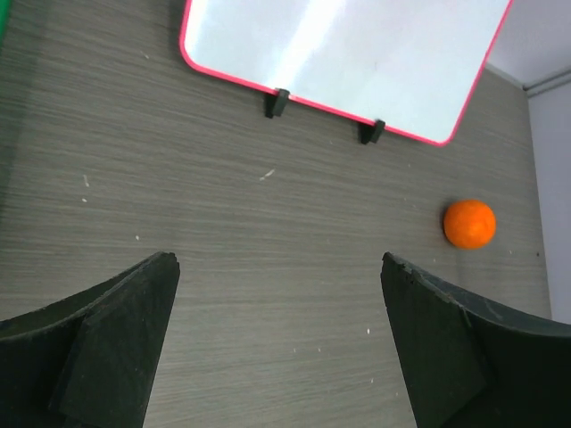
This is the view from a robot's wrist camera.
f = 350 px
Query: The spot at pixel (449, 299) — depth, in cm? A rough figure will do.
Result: 9 cm
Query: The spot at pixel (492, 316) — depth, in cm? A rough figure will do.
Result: 8 cm
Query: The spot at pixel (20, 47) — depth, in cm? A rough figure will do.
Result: 30 cm
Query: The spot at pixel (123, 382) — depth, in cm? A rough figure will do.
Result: 10 cm
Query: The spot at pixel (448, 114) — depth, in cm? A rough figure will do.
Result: 52 cm
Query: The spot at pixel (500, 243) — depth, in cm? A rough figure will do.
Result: 65 cm
